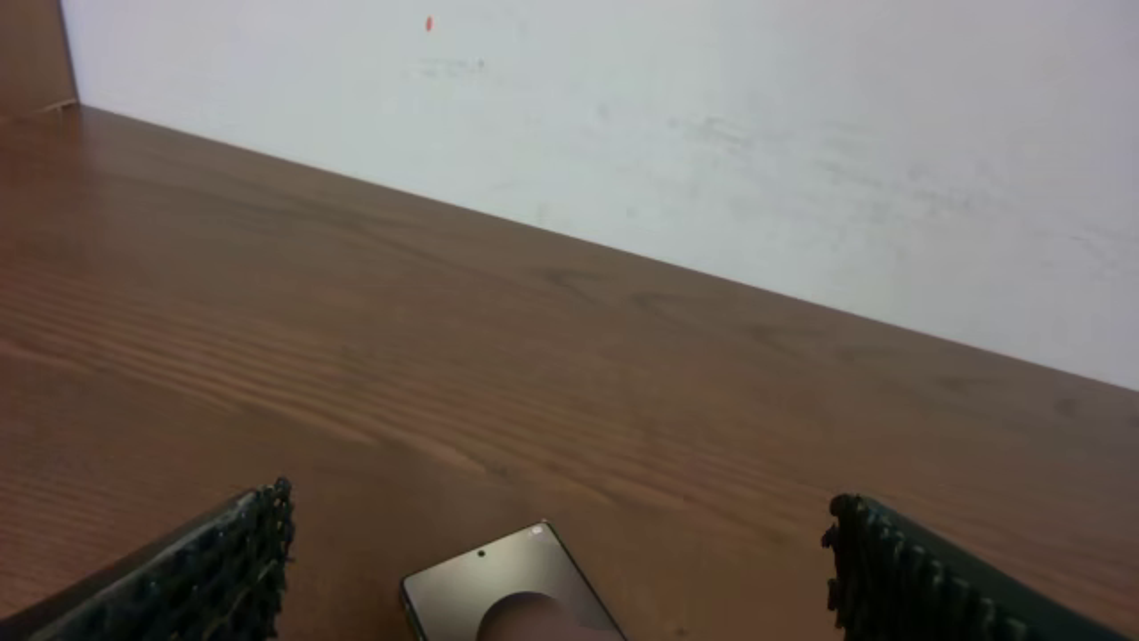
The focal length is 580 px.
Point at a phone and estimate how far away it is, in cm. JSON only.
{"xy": [508, 593], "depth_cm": 25.1}
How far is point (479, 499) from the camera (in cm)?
30.2
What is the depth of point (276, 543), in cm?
8.9
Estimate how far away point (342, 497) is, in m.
0.282
